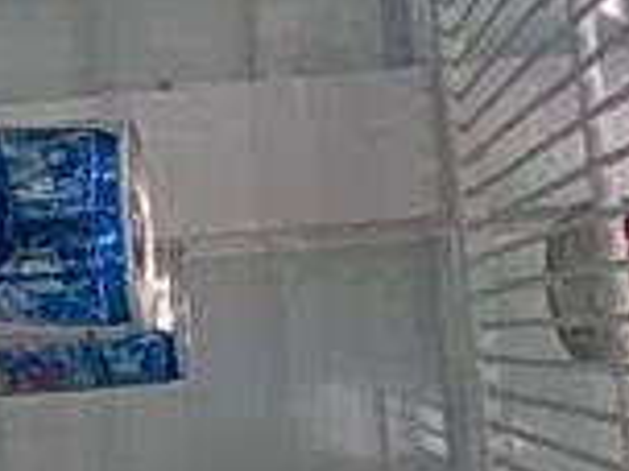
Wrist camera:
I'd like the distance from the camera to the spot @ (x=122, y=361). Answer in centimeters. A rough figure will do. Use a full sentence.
Relative to the camera, the spot @ (x=122, y=361) sits at a depth of 32 cm.
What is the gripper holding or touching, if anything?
No gripper can be seen in the photo, so I can't tell whether it's holding or touching anything.
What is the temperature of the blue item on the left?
The photo can't show how warm or cold it is.
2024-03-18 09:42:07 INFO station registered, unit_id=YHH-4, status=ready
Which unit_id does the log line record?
The log line records the unit_id YHH-4.
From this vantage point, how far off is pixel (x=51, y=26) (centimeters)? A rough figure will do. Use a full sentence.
In this image, the depth of pixel (x=51, y=26) is roughly 51 cm.
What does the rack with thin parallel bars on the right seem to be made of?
Coated metal wire
